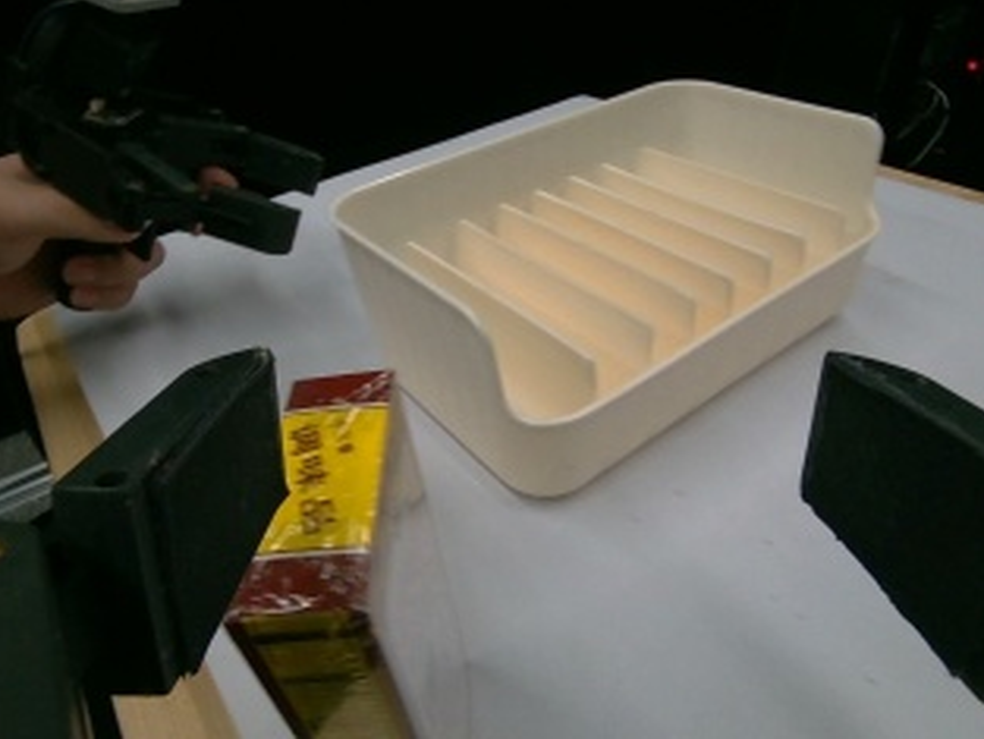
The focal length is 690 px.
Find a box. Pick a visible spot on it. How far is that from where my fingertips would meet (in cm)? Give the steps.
Where the fingertips would meet: at (537, 401), depth ≈ 11.2 cm
Box: at (608, 259), depth ≈ 29.5 cm
Ahead = object depth − fingertip depth = 29.5 − 11.2 = 18.3 cm
Right of the fingertips ≈ 4.5 cm
Down from the fingertips ≈ -5.0 cm
Distance = √(ahead² + right² + down²) = √(18.3² + 4.5² + (-5.0)²) = 19.5 cm
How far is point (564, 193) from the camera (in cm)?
36.5
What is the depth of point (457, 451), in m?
0.299
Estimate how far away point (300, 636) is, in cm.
10.6
